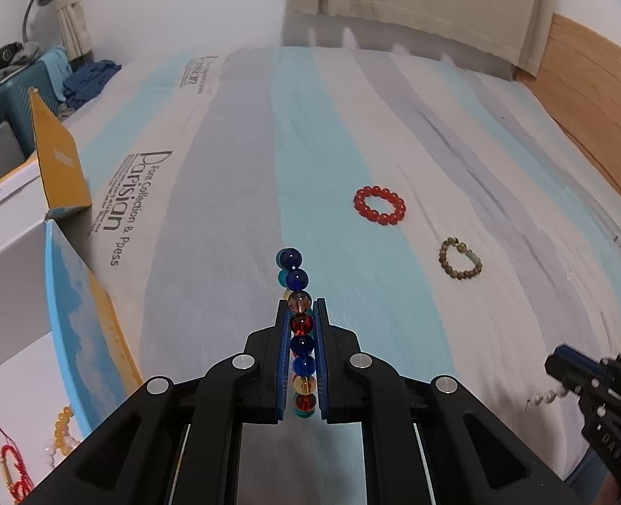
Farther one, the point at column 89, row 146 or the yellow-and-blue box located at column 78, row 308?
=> Looks like the point at column 89, row 146.
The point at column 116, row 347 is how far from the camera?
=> Estimated at 179 mm.
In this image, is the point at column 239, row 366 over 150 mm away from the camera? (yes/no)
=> No
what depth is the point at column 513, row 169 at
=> Close to 483 mm.
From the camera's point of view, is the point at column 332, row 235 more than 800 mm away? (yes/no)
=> No
